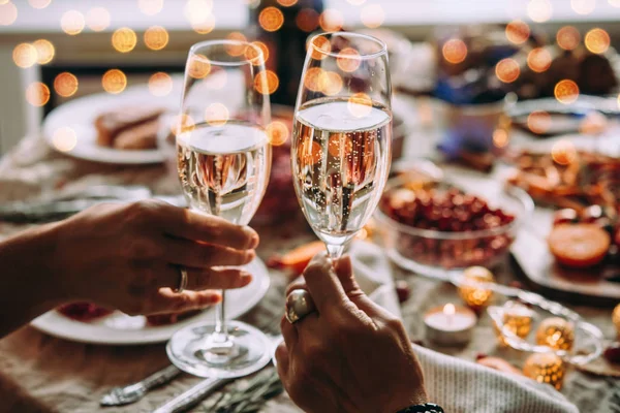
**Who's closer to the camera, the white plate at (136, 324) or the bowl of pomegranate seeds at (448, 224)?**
the white plate

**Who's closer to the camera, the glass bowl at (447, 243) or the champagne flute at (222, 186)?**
the champagne flute

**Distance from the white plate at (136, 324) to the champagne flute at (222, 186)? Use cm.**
~16.2 cm

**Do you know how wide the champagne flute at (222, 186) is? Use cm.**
~6.1 cm

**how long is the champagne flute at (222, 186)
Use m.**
~0.246 m

